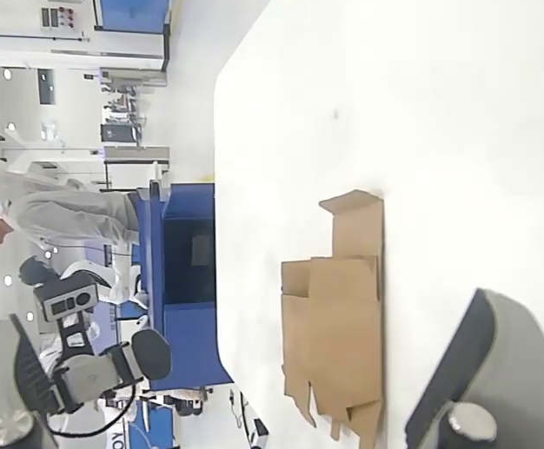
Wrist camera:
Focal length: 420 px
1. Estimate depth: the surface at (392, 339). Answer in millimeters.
318 mm
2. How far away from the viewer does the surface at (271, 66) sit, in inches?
22.1 in
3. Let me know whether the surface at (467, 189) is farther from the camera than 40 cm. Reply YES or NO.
NO
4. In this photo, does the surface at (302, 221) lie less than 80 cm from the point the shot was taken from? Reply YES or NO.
YES
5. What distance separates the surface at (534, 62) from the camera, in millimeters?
226 mm
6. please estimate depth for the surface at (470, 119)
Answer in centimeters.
26.2 cm
